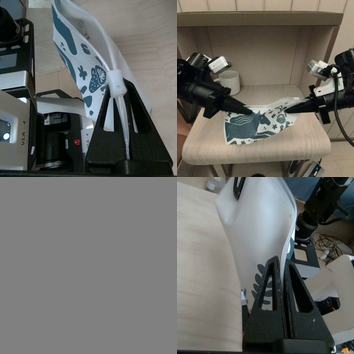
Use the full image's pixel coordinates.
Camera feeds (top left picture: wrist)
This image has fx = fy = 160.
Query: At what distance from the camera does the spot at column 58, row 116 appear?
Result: Maybe 85 cm.
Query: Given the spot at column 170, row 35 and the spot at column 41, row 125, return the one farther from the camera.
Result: The spot at column 41, row 125 is more distant.
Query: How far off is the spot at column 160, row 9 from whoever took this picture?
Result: That's 29 cm.
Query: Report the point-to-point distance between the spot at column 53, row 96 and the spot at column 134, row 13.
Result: Best guess: 69 cm.
